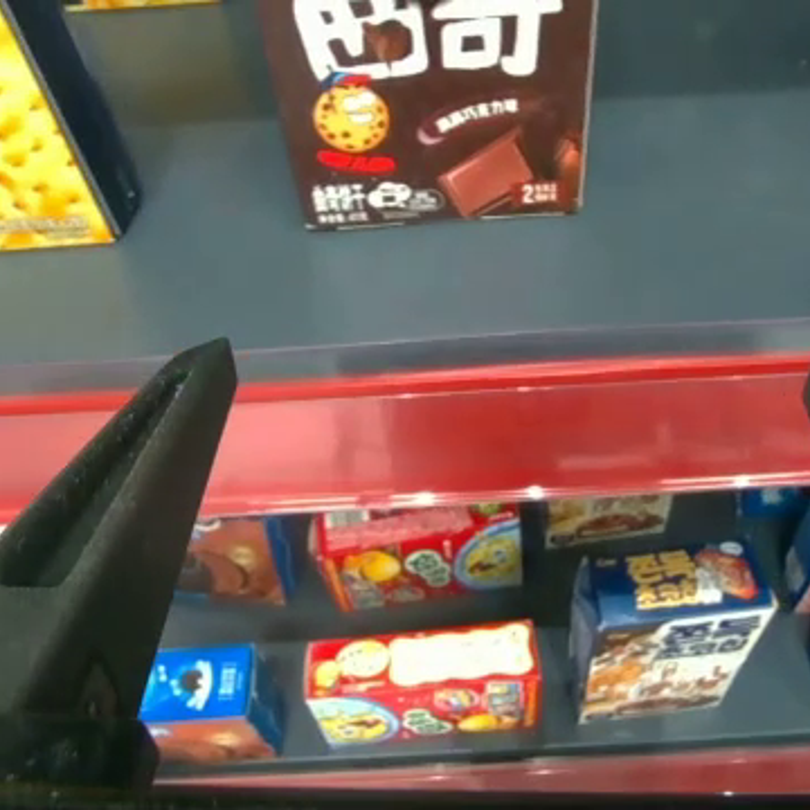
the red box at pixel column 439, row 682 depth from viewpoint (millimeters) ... 489
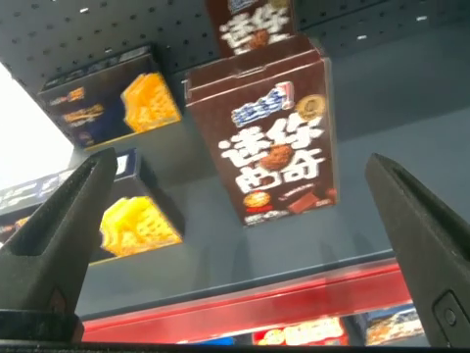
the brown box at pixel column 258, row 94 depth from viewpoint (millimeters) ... 204
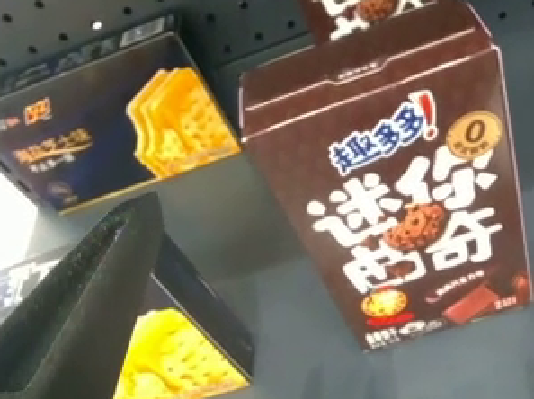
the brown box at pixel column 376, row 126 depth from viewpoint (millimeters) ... 202
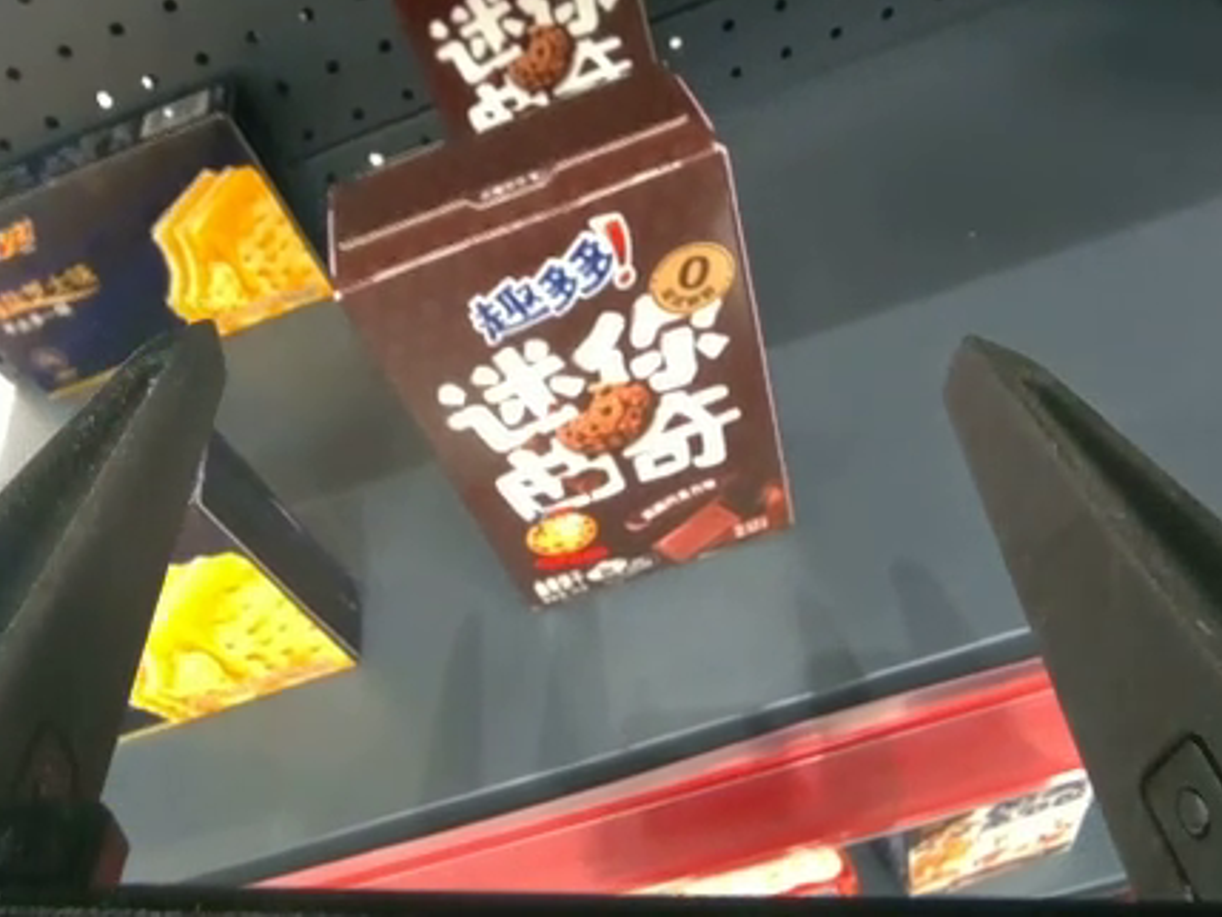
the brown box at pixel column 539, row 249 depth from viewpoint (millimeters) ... 204
